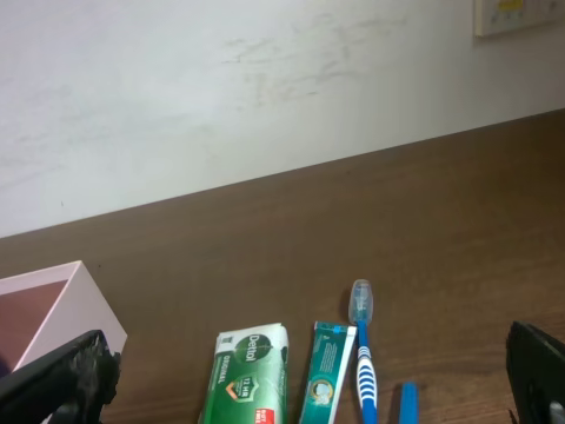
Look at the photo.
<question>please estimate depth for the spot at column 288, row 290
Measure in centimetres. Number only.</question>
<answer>37</answer>
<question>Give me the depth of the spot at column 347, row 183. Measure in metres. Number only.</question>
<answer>0.55</answer>
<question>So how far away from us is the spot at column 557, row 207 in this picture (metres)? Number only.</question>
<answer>0.39</answer>
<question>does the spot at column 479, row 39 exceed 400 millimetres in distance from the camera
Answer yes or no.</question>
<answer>Yes</answer>
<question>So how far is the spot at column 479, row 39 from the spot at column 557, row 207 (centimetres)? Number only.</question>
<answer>30</answer>
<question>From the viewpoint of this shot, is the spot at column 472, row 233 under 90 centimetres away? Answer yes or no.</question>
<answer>Yes</answer>
